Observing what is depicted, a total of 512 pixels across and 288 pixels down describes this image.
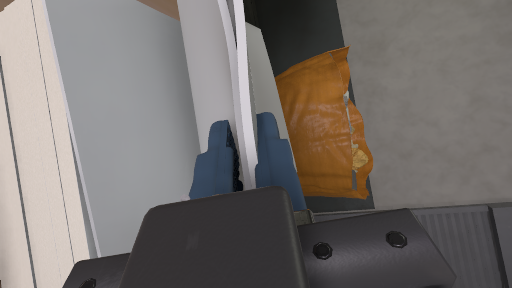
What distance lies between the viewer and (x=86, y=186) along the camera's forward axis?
0.737 ft

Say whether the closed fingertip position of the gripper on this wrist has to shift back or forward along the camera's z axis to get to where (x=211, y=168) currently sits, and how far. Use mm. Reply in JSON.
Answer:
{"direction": "back", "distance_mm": 43}

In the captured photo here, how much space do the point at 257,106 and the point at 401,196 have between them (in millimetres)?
2906

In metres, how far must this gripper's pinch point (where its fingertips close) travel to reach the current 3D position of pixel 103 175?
0.16

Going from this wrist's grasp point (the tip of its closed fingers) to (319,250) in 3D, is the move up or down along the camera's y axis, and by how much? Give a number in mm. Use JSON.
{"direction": "down", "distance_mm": 30}

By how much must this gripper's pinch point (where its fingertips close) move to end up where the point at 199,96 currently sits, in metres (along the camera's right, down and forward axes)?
(-0.046, -0.039, 0.087)

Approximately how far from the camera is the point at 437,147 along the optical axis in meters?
2.77

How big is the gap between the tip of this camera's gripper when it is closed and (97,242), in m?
0.17

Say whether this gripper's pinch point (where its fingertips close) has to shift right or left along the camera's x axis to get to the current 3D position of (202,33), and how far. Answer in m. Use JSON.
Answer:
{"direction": "left", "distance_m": 0.032}

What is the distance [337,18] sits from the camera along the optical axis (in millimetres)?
3157

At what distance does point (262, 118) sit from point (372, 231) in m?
0.09

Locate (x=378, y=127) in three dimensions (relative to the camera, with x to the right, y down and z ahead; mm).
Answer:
(1367, -184, 2993)

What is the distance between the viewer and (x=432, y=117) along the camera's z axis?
2.79m

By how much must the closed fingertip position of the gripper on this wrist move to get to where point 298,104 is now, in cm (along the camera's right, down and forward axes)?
(20.5, -18.1, 110.0)

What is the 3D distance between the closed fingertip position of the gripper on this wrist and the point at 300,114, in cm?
112.6

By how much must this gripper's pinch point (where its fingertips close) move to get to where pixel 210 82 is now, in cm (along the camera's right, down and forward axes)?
(-2.9, -4.2, 4.4)

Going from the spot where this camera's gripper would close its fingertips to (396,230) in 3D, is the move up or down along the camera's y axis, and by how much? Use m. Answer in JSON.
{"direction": "down", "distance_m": 0.026}

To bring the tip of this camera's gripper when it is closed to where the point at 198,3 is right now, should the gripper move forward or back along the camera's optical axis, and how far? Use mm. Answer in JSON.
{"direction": "forward", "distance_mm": 21}

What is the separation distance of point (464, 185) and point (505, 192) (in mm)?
320

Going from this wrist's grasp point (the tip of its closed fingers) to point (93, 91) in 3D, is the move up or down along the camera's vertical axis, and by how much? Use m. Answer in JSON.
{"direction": "up", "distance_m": 0.044}
